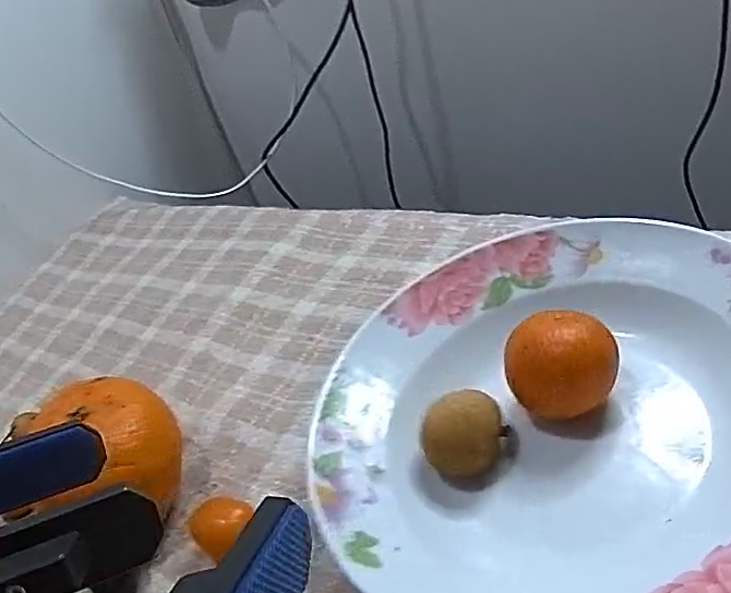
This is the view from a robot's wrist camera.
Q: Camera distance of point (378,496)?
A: 210 millimeters
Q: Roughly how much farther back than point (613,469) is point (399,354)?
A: 51 millimeters
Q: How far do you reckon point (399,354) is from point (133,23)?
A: 489 millimeters
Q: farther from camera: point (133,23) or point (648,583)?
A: Point (133,23)
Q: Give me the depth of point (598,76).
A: 425 millimeters
